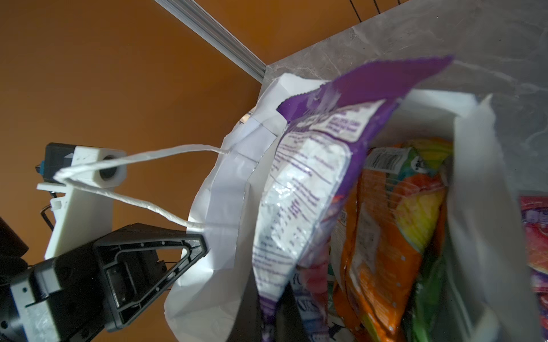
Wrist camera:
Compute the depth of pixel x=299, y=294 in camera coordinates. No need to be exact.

7 cm.

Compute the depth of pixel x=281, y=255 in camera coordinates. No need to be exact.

7 cm.

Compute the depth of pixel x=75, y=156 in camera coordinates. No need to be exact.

15 cm.

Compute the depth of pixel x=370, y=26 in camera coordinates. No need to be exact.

40 cm.

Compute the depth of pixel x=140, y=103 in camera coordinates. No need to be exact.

47 cm.

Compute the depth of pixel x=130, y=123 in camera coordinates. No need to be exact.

46 cm.

